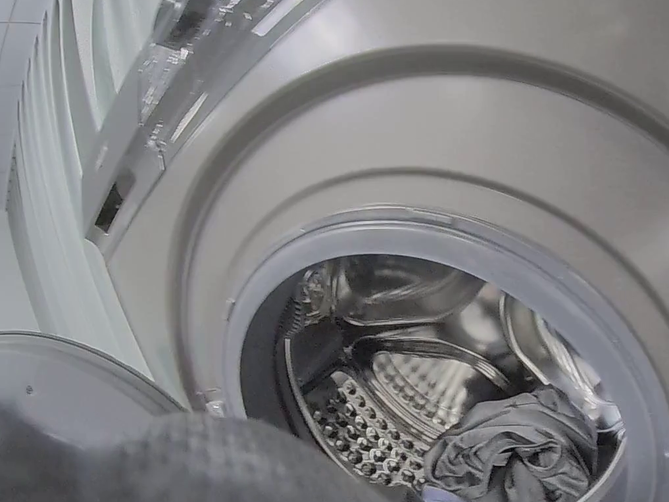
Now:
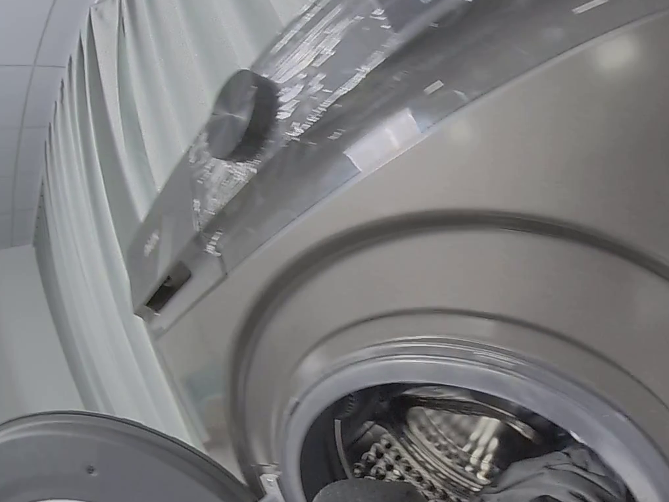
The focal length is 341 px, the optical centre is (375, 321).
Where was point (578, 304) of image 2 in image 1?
[524, 146]
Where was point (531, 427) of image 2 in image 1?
[497, 369]
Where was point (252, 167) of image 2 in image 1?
[190, 48]
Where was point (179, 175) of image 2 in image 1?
[129, 81]
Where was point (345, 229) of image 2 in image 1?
[276, 93]
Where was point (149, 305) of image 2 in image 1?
[98, 224]
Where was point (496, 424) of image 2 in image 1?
[464, 370]
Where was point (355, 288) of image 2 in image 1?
[288, 160]
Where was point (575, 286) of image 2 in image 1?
[519, 124]
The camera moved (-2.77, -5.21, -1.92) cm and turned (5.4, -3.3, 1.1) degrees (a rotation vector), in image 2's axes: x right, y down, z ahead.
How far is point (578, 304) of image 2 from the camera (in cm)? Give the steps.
In image 1: (524, 146)
Lens distortion: too large to triangulate
Depth by eye ≈ 14.3 cm
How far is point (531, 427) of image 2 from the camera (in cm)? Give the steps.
In image 1: (497, 369)
Lens distortion: too large to triangulate
Depth by eye ≈ 47.2 cm
